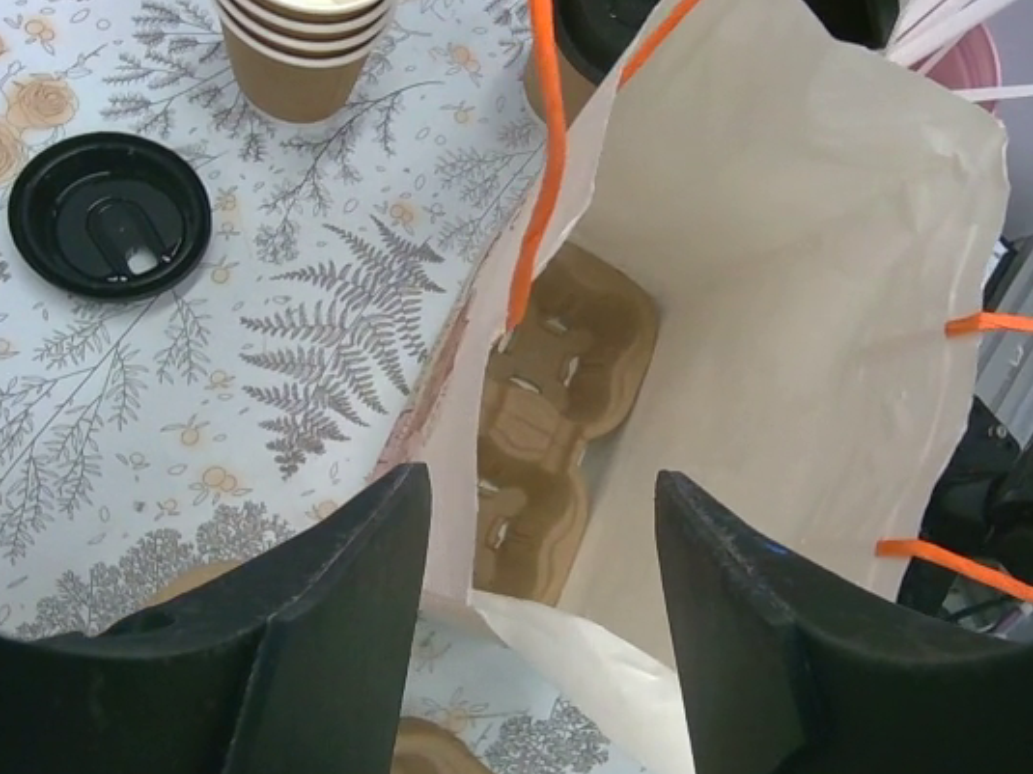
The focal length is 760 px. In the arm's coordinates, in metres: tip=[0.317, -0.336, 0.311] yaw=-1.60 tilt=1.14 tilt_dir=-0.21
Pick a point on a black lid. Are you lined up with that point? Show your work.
Black lid: pixel (105, 197)
Going straight down, the gripper lands at: (348, 536)
Gap right in the picture: about -0.136 m
Gap up in the picture: about 0.169 m
Picture right, in the arm's axes = (cos(yaw), sin(yaw)) = (cos(-1.60), sin(-1.60)) = (-0.029, -1.000)
Picture up, in the arm's axes = (-sin(yaw), cos(yaw)) = (1.000, -0.029)
Move = gap right * picture right + gap up * picture up = -0.136 * (-0.029, -1.000) + 0.169 * (1.000, -0.029) = (0.173, 0.131) m
Target = tip + move = (0.317, -0.336) + (0.173, 0.131) = (0.490, -0.205) m
Distance to move = sqrt(0.173^2 + 0.131^2) = 0.217 m
Lined up (within 0.02 m)? 0.217 >= 0.02, so no
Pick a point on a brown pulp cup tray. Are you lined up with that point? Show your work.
Brown pulp cup tray: pixel (564, 377)
Going straight down, the gripper lands at: (348, 536)
Gap right in the picture: about 0.120 m
Gap up in the picture: about 0.098 m
Picture right, in the arm's axes = (cos(yaw), sin(yaw)) = (cos(-1.60), sin(-1.60)) = (-0.029, -1.000)
Picture up, in the arm's axes = (-sin(yaw), cos(yaw)) = (1.000, -0.029)
Move = gap right * picture right + gap up * picture up = 0.120 * (-0.029, -1.000) + 0.098 * (1.000, -0.029) = (0.095, -0.123) m
Target = tip + move = (0.317, -0.336) + (0.095, -0.123) = (0.412, -0.459) m
Distance to move = sqrt(0.095^2 + (-0.123)^2) = 0.155 m
Lined up (within 0.02 m)? 0.155 >= 0.02, so no
